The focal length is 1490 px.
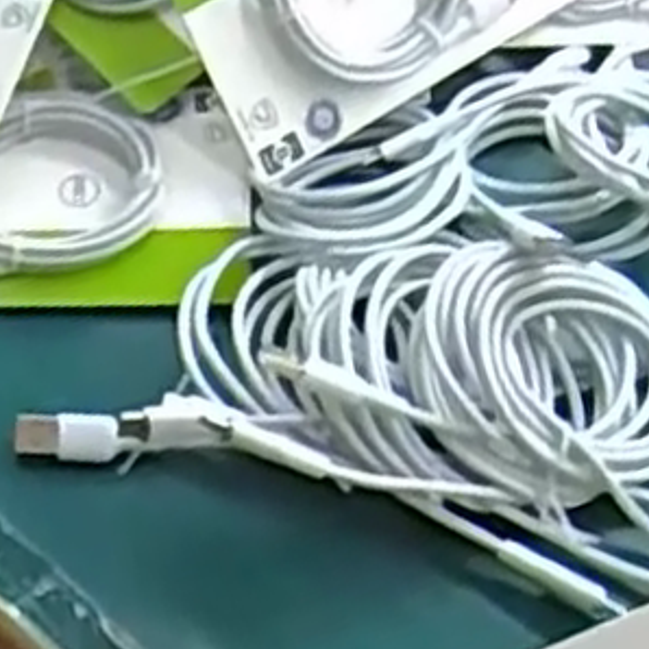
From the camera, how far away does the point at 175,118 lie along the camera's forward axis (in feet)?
1.84

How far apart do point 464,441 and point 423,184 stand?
11.2cm

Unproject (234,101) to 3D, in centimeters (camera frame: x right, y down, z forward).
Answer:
(-3.3, -8.1, 54.0)

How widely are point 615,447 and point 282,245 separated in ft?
0.44

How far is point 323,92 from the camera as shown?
54.2 cm

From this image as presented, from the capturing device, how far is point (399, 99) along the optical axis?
56.1 cm

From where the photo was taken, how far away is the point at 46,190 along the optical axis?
54.6 centimetres

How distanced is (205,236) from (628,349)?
0.15 metres

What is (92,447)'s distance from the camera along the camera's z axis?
18.52 inches

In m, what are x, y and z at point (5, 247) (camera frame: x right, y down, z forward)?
(-0.112, -0.027, 0.519)

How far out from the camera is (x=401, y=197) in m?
0.53

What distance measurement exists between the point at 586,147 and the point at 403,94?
0.236 ft

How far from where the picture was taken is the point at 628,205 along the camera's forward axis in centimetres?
53.9

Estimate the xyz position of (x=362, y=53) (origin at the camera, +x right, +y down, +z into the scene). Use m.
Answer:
(0.014, -0.099, 0.545)

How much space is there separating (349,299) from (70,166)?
137mm

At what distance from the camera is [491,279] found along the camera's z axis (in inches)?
18.85

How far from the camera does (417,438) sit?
1.486 ft
